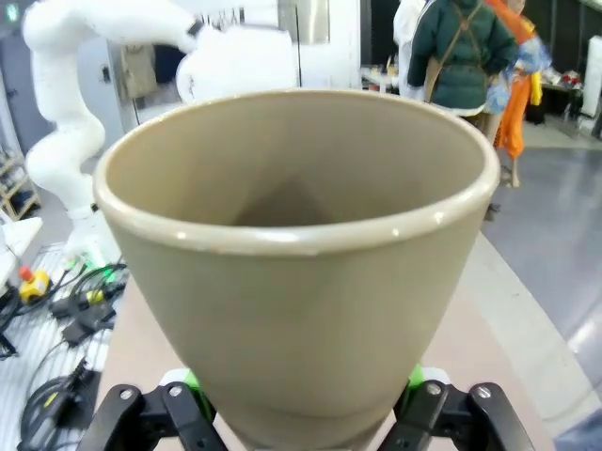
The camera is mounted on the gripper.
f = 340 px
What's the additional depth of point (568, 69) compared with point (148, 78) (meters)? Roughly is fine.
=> 0.5m
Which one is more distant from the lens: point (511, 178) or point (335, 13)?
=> point (335, 13)
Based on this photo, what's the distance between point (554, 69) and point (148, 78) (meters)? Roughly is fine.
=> 5.6m
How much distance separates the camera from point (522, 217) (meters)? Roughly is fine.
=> 2.1m
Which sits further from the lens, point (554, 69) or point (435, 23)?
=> point (554, 69)
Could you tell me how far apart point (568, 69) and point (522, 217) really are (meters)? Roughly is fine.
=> 3.9m
